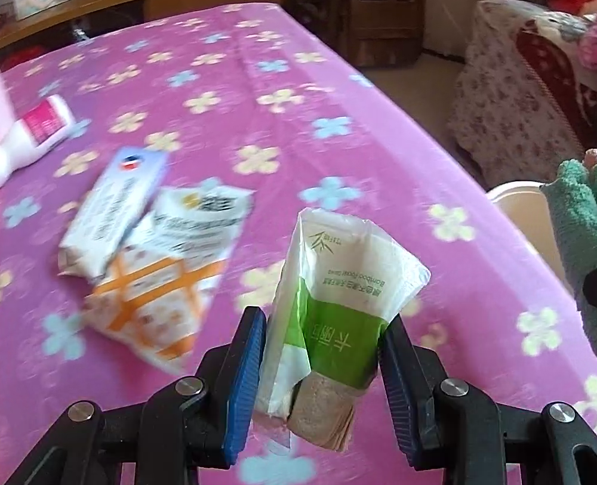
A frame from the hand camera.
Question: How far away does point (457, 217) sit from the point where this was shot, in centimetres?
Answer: about 27.2cm

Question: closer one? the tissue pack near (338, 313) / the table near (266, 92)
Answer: the tissue pack

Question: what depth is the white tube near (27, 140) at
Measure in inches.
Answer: about 11.0in

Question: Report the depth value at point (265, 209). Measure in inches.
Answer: about 10.7in

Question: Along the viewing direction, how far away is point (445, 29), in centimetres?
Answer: about 133.7cm

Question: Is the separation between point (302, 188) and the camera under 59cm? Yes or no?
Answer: yes

